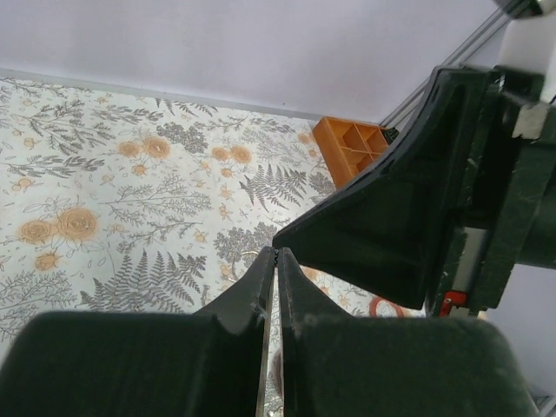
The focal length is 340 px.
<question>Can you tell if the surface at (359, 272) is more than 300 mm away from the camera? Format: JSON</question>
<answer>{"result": false}</answer>
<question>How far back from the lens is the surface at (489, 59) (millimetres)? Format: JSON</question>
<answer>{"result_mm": 750}</answer>
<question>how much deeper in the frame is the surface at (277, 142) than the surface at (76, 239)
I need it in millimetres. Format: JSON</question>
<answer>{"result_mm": 276}</answer>
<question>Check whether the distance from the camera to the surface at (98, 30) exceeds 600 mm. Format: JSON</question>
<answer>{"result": false}</answer>
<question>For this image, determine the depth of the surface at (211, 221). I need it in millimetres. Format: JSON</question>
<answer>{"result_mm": 503}</answer>
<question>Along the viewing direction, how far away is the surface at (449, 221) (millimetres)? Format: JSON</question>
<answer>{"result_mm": 130}</answer>
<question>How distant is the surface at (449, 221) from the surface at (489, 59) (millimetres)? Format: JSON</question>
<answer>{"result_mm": 819}</answer>
